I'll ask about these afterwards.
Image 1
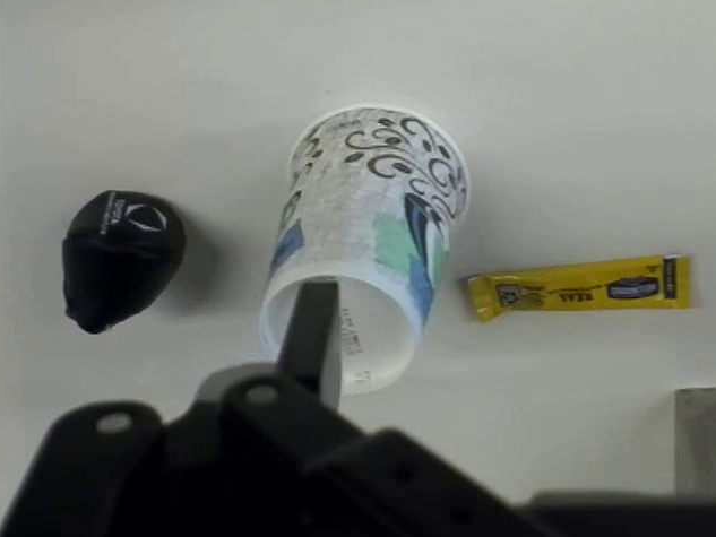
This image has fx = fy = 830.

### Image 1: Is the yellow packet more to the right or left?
right

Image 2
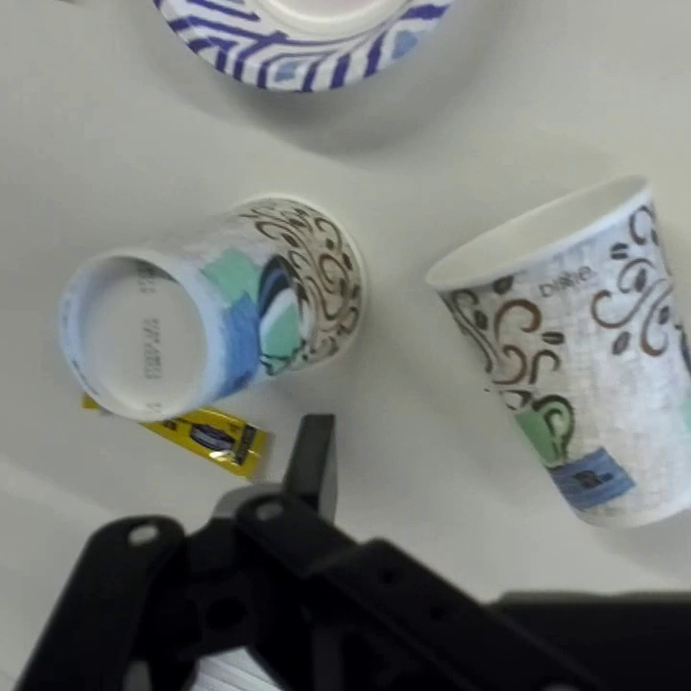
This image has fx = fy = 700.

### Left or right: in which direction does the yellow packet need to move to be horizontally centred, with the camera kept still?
right

